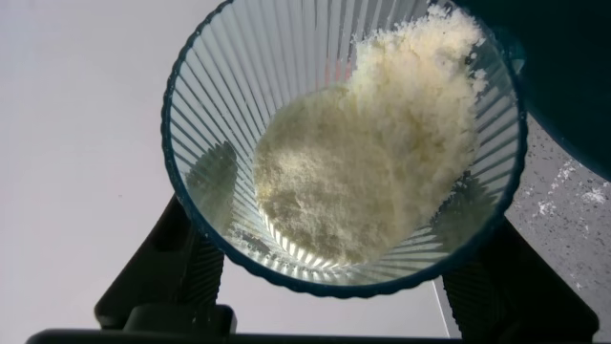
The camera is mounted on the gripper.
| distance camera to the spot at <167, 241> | 8.5 cm. |
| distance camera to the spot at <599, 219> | 21.9 cm. |
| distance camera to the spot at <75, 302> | 42.8 cm. |
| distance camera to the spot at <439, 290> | 64.9 cm. |
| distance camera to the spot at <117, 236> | 41.8 cm. |
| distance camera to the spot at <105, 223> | 40.9 cm. |
